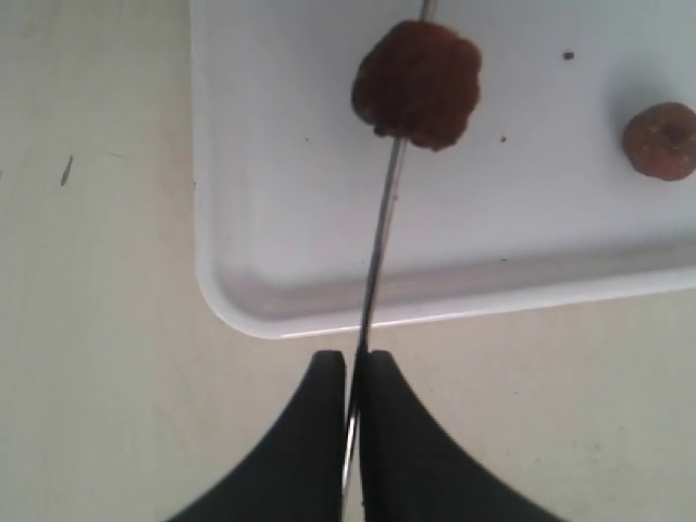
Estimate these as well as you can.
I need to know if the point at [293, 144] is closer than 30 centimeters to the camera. Yes
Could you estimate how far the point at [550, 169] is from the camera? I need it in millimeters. 197 millimeters
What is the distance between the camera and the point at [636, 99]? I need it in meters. 0.200 meters
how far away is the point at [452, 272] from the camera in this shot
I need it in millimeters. 189 millimeters
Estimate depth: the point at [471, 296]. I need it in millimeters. 182 millimeters
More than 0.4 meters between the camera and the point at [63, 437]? No
